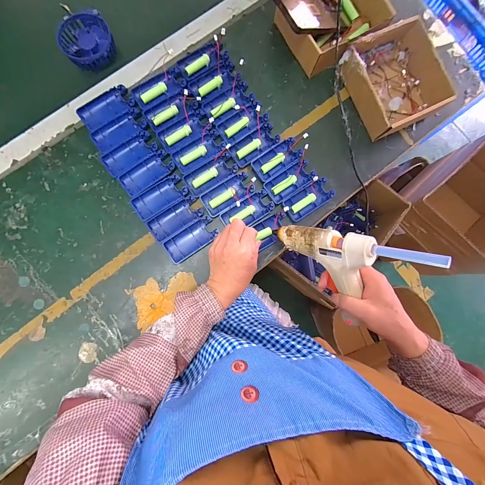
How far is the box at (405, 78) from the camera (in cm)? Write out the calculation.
Endpoints: (373, 32), (416, 122)
Actual span ~ 18.4 cm
Span in pixels = sqrt((416 - 373)**2 + (122 - 32)**2) = 100 px
Focal length ~ 230 px
Distance = focal length * actual span / span in pixels = 230 * 18.4 / 100 = 42.3 cm
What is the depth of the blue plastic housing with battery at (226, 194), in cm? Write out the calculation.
Endpoints: (202, 204), (247, 176)
Actual span ~ 9.3 cm
Span in pixels = sqrt((247 - 202)**2 + (204 - 176)**2) = 53 px
Distance = focal length * actual span / span in pixels = 230 * 9.3 / 53 = 40.4 cm
